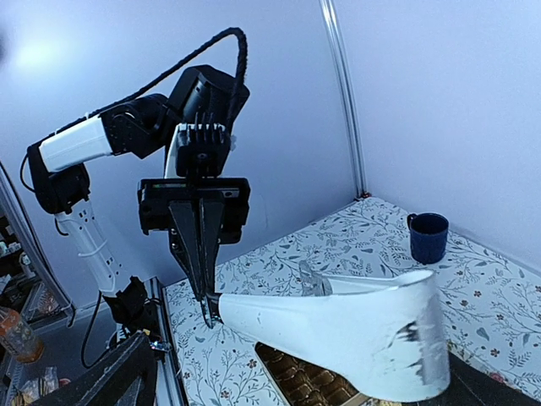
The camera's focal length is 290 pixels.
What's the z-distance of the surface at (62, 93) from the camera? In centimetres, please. Roughly 53.5cm from the viewpoint.
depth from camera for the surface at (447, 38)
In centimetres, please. 47.2cm from the camera.
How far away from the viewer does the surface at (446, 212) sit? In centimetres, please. Somewhere near 66.1cm.
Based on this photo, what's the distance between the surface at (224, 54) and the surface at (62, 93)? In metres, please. It's about 0.424m.
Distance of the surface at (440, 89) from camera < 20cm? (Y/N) N
